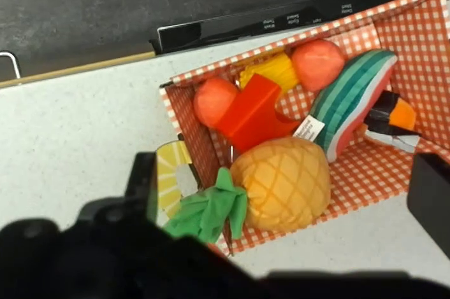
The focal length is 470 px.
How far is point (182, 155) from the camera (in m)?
0.418
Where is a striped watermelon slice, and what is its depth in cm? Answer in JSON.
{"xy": [350, 99], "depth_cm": 46.6}
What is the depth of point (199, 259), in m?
0.092
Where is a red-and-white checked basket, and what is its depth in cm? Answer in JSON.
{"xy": [426, 51], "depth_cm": 45.3}
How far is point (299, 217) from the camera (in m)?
0.410
